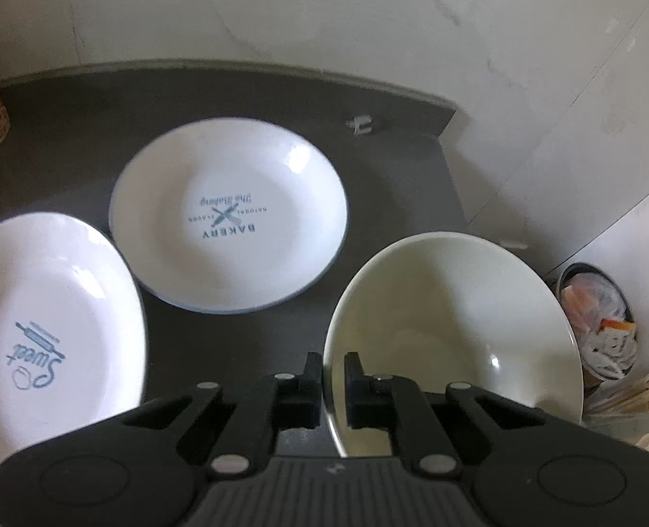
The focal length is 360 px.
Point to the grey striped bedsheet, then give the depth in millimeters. Not in frame
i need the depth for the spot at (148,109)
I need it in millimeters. 318 millimetres
